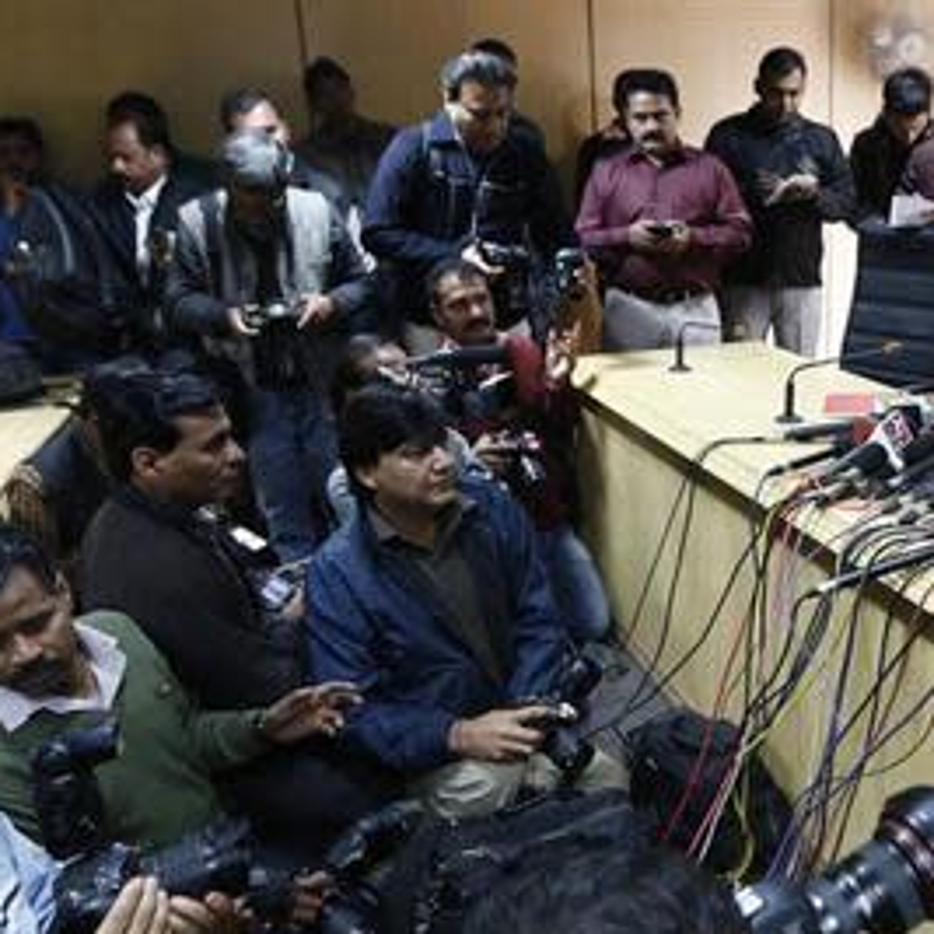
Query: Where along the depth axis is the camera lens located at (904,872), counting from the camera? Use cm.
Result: 124.3
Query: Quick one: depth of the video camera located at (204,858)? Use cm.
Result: 145.0
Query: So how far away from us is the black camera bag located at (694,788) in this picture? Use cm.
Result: 223.5
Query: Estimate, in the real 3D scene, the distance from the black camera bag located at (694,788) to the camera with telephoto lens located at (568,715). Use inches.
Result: 10.0
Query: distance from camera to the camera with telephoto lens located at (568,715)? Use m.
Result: 2.137
